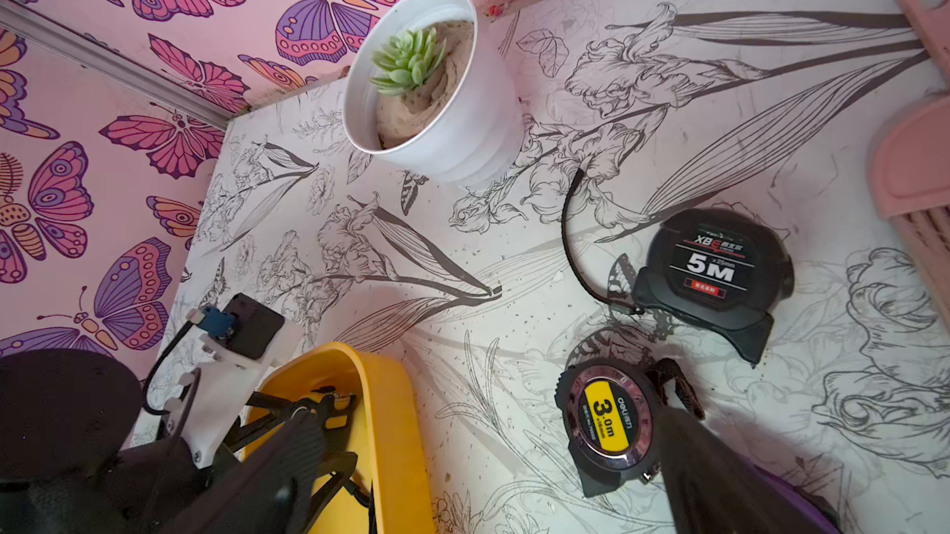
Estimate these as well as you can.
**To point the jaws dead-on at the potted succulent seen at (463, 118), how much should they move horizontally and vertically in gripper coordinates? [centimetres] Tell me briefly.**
The gripper should go 1.9 centimetres left and 4.2 centimetres up.

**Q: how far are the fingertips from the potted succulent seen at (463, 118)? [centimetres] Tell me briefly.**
Approximately 18.7 centimetres.

